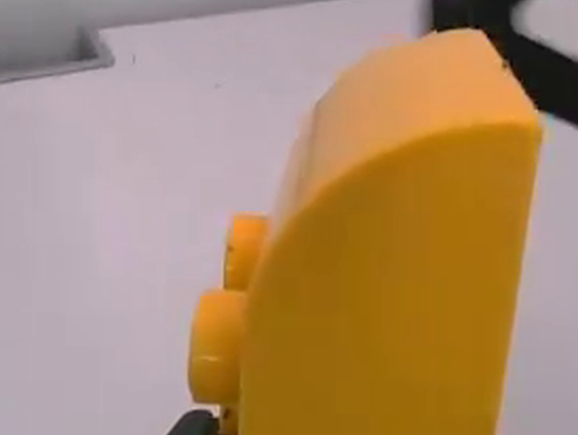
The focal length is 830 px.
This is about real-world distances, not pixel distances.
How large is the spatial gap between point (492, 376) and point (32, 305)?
0.28m

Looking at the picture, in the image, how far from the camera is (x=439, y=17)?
0.384 ft

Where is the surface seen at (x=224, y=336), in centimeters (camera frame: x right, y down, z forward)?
(-0.5, 1.0, 6.9)

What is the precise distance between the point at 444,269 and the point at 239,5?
1.524ft

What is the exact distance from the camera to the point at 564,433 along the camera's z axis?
1.090 ft

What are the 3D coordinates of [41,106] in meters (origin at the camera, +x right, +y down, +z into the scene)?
(-0.118, -0.053, 0.393)

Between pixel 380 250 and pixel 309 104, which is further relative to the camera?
pixel 309 104

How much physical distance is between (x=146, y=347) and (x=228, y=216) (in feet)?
0.25

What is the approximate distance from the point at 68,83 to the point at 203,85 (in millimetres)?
68

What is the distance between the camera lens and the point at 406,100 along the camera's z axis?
0.207 ft

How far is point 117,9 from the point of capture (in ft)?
1.51

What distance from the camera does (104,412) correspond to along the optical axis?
0.977ft

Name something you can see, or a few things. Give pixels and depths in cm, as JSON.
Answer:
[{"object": "yellow block", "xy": [376, 357], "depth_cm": 6.0}]

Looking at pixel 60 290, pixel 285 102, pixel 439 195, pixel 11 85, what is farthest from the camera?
pixel 285 102

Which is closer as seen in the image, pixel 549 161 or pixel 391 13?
pixel 549 161

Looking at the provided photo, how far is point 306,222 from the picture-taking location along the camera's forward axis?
0.06 metres

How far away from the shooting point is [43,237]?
1.123 ft

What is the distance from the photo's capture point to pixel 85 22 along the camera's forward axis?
459 mm
